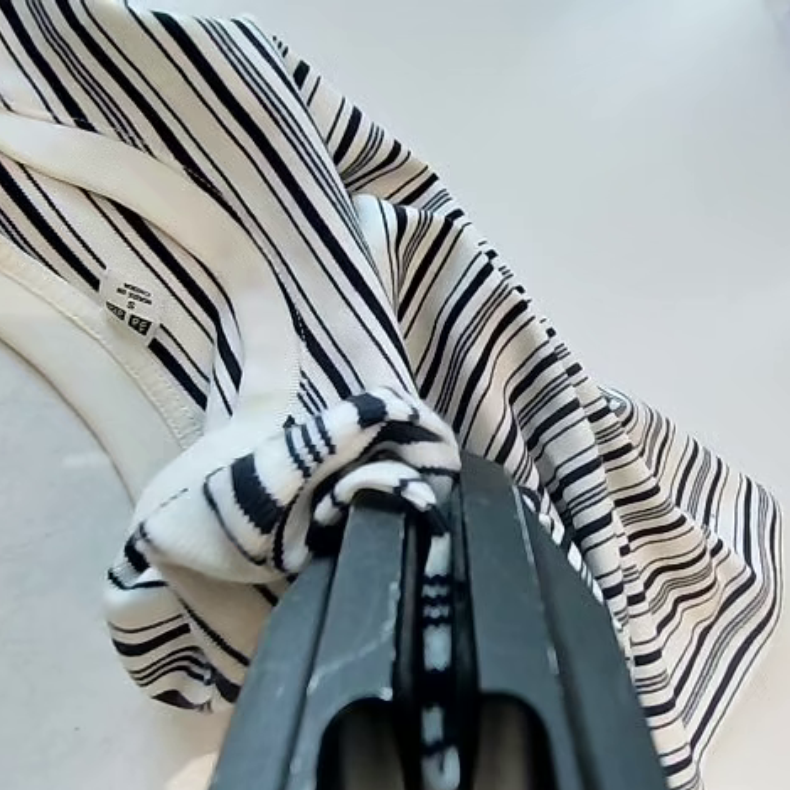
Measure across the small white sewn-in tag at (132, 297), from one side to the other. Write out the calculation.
Actual size ≈ 1.1 cm
Edge pixels: (121, 321), (140, 282)
Apparent size = sqrt((140 - 121)^2 + (321 - 282)^2) = 43 px
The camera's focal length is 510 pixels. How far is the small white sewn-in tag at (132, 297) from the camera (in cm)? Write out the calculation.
Depth = focal length * actual size / apparent size = 510 * 1.1 / 43 = 13.0 cm
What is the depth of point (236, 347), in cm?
13.1
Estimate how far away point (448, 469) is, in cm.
7.9
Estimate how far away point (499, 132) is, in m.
0.246
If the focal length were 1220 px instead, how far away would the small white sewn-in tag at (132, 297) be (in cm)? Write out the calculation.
Depth = focal length * actual size / apparent size = 1220 * 1.1 / 43 = 31.2 cm
